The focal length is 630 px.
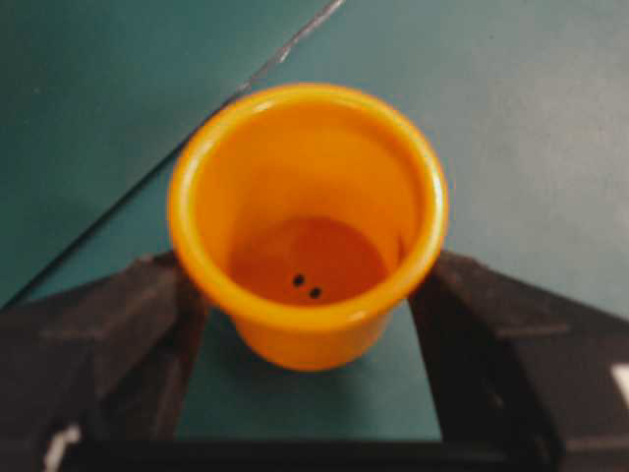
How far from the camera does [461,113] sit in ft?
0.69

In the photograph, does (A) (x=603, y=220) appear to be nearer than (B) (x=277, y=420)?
No

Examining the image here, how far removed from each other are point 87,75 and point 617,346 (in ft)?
0.62

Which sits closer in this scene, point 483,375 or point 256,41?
point 483,375

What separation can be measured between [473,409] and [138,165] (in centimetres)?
13.0

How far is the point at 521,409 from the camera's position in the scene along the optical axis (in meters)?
0.09

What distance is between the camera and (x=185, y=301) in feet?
0.46

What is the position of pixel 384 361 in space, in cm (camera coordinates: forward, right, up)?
(17.0, 2.2, -3.5)

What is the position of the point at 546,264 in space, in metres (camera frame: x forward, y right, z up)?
(0.183, 0.071, -0.010)

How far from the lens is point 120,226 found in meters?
0.19

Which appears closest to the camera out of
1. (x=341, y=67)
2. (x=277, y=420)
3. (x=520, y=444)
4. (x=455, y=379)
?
(x=520, y=444)

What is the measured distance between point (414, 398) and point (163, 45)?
14.8 cm

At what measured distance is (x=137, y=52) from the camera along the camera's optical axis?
0.731 ft

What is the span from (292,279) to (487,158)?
0.258ft

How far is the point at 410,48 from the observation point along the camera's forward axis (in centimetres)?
22.3

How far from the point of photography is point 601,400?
0.289 feet

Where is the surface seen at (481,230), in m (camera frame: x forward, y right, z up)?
(0.188, 0.054, 0.000)

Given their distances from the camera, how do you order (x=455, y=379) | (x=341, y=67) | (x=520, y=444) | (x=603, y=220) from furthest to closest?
1. (x=341, y=67)
2. (x=603, y=220)
3. (x=455, y=379)
4. (x=520, y=444)

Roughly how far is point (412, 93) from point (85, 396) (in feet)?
0.51

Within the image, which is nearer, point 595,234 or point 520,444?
point 520,444

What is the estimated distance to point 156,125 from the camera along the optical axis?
8.15 inches

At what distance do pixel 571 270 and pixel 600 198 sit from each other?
0.091ft

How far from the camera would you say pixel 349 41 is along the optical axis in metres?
0.23
